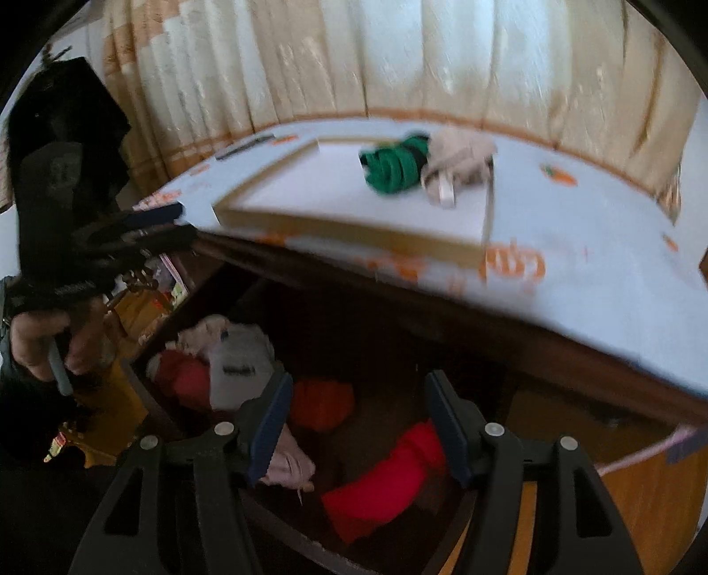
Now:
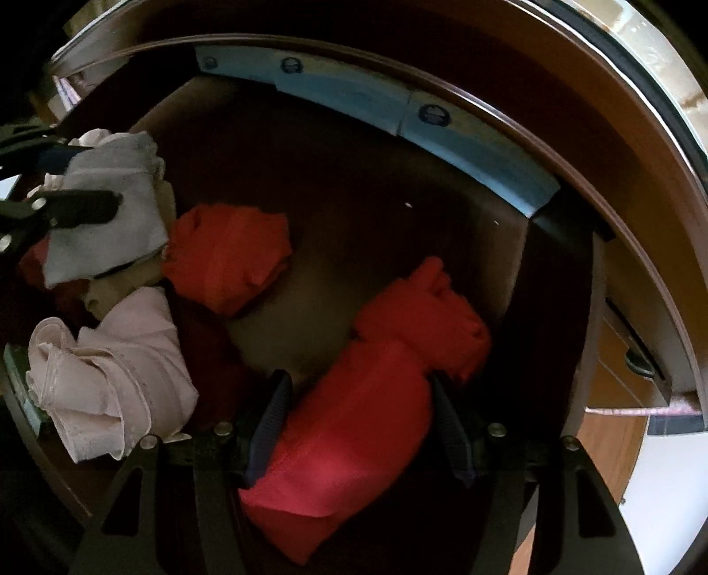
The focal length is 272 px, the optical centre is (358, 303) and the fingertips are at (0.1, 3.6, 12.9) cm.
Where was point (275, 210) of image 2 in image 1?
[346, 382]
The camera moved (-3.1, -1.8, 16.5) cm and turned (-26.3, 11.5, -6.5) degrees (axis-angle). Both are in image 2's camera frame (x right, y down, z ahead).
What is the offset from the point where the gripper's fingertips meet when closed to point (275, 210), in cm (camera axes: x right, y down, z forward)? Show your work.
In image 1: (346, 382)
Lens distortion: too large to triangulate
Estimated depth ≈ 14.3 cm
Right of the camera ≈ -4.7 cm
Down from the camera ≈ -5.2 cm
Offset = (right, down, depth) - fingertips = (-4.7, -5.2, 14.3) - (0.1, 3.6, 12.9) = (-4.8, -8.8, 1.4) cm
If I closed now, would that point be between the fingertips? no
